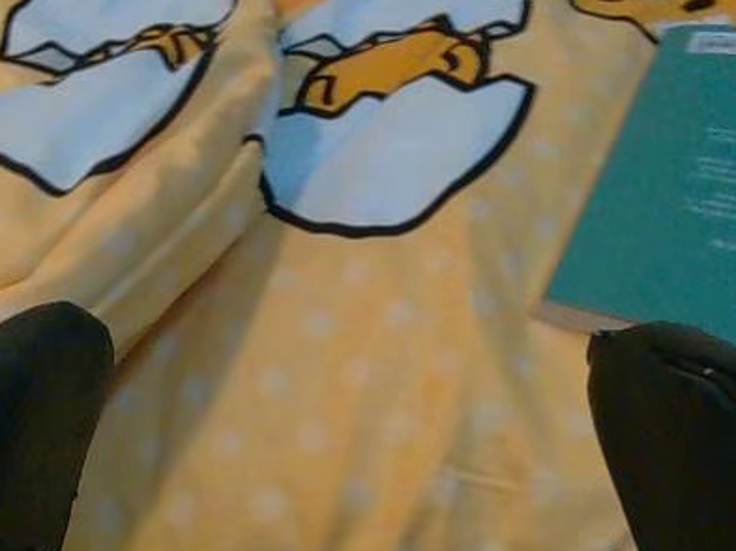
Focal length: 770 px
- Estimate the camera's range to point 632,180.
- Roughly 12.7 inches.
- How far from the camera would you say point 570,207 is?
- Estimated at 12.5 inches.
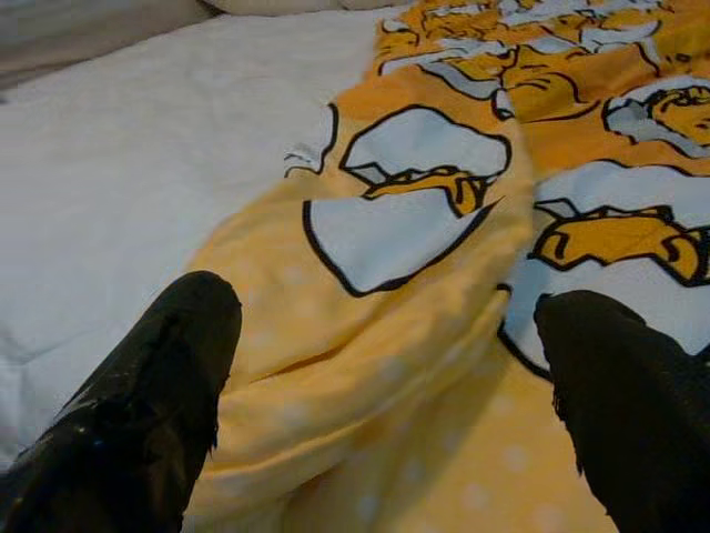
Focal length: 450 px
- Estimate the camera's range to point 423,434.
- Roughly 8.7 inches.
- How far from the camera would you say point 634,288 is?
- Estimated at 10.5 inches.
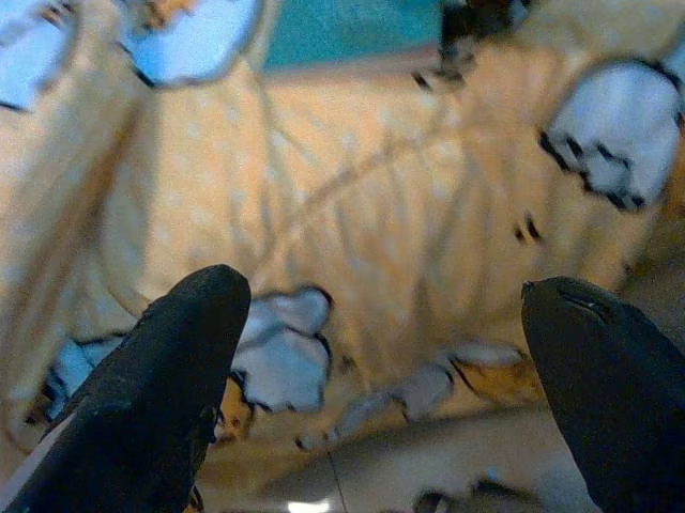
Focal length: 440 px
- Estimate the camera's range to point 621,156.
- Roughly 12.6 inches.
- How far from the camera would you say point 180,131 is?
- Estimated at 12.8 inches.
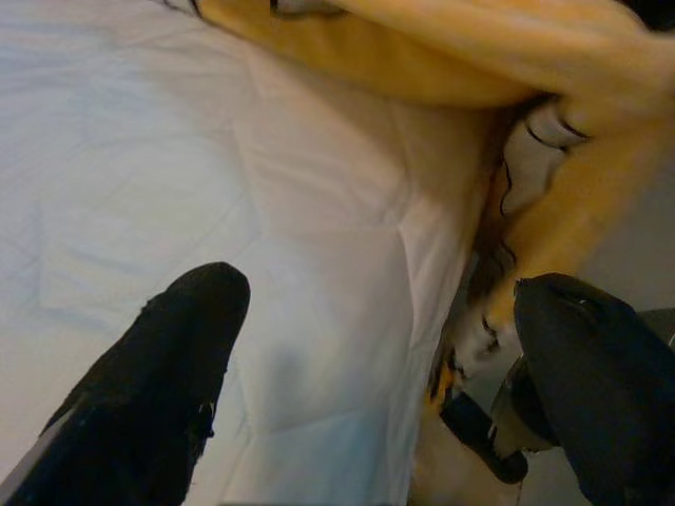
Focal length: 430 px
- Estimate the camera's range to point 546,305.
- Roughly 3.5 inches.
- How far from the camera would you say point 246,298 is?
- Estimated at 4.2 inches.
